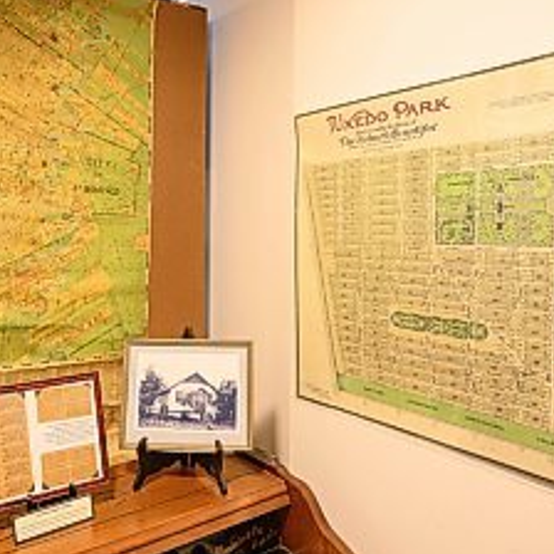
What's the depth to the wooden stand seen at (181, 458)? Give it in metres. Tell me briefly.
1.22 meters or so.

